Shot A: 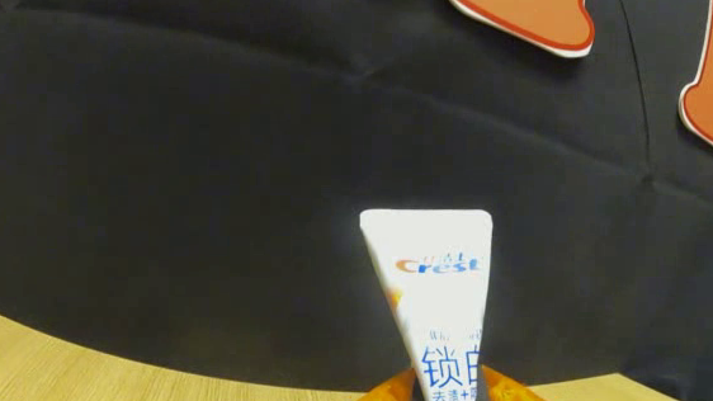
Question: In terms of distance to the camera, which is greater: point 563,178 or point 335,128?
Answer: Point 563,178.

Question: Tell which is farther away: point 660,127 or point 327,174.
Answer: Point 660,127.

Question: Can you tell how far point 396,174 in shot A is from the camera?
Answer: 297 millimetres.

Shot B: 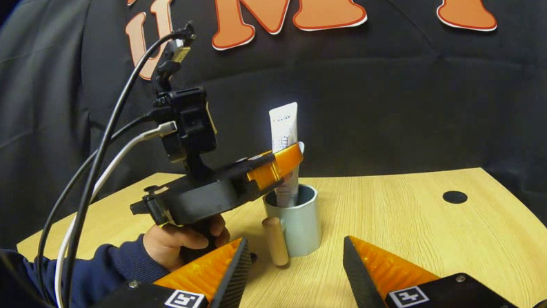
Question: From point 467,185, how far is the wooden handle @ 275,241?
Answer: 386 millimetres.

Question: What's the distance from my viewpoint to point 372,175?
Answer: 459 millimetres.

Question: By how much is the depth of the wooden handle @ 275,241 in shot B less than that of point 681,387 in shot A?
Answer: 244 millimetres.

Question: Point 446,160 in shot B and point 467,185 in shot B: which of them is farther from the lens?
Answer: Point 446,160 in shot B.

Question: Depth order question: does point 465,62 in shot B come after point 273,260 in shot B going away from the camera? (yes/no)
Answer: Yes.

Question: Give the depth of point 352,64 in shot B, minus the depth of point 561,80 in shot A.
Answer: 74 millimetres.

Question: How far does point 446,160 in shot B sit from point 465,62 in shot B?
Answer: 248 millimetres.

